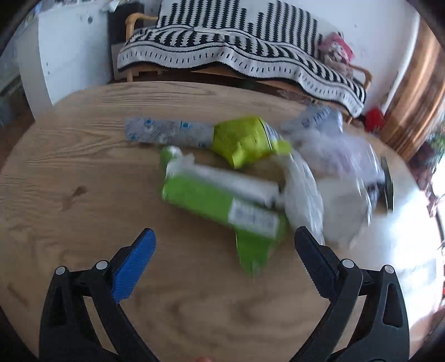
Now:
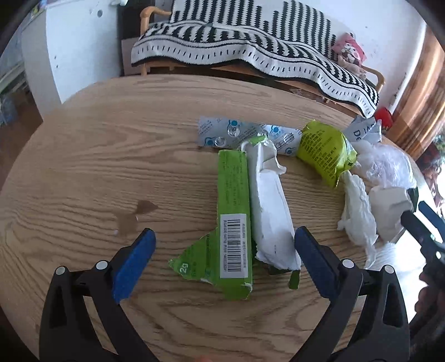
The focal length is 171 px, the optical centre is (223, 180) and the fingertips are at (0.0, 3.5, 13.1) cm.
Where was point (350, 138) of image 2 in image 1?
[296, 127]
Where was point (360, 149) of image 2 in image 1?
[307, 138]
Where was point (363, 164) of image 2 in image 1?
[311, 154]
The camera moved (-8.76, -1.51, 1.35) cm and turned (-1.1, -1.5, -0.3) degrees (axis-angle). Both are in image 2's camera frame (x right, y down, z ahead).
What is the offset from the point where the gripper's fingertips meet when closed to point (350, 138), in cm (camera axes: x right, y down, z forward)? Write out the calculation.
In image 1: (296, 127)
Lens distortion: too large to triangulate
Depth ≈ 21.8 cm
Right of the camera ≈ 20.9 cm
Down from the camera ≈ -6.9 cm
Offset = (right, down, depth) − fingertips = (20.9, -6.9, 21.8) − (0.0, 3.5, 13.1) = (20.9, -10.4, 8.7) cm
Between the fingers? no
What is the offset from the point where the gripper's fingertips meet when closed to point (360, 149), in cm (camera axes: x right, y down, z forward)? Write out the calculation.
In image 1: (307, 138)
Lens distortion: too large to triangulate
Depth ≈ 19.4 cm
Right of the camera ≈ 20.8 cm
Down from the camera ≈ -4.6 cm
Offset = (right, down, depth) − fingertips = (20.8, -4.6, 19.4) − (0.0, 3.5, 13.1) = (20.8, -8.1, 6.3) cm
Between the fingers? no
